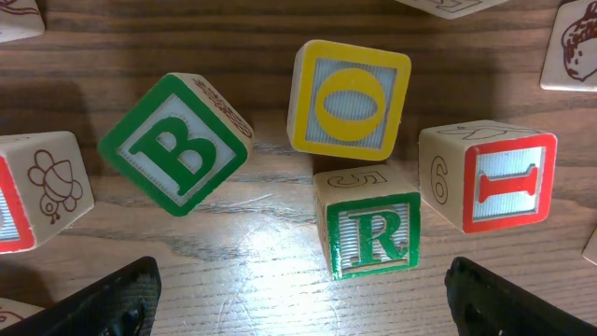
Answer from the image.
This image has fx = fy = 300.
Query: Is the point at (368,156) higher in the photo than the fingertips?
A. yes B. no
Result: A. yes
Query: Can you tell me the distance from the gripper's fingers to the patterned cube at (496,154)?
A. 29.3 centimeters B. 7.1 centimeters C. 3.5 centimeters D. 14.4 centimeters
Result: B. 7.1 centimeters
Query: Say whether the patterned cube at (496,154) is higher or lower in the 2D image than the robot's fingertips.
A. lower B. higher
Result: B. higher
